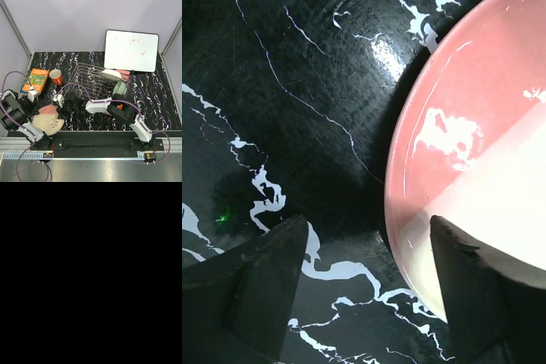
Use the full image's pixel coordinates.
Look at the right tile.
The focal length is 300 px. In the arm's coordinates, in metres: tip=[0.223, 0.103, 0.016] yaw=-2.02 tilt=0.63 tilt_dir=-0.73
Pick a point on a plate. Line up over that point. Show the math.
Plate: at (506, 151)
Where the gripper would land: (364, 216)
Gap right in the image ≈ 0.076 m
Gap up in the image ≈ 0.034 m
Image right, in the arm's axes = (cos(yaw), sin(yaw)) = (cos(-2.02), sin(-2.02)) = (-0.434, -0.901)
Image up, in the arm's axes = (-sin(yaw), cos(yaw)) = (0.901, -0.434)
Move = gap right · image right + gap up · image up = 0.076 · (-0.434, -0.901) + 0.034 · (0.901, -0.434) = (-0.002, -0.083) m
Target = tip + move = (0.223, 0.103) + (-0.002, -0.083) = (0.221, 0.020) m
Distance to move = √((-0.002)² + (-0.083)²) = 0.083 m
Already lined up (within 0.02 m)? 0.083 ≥ 0.02, so no
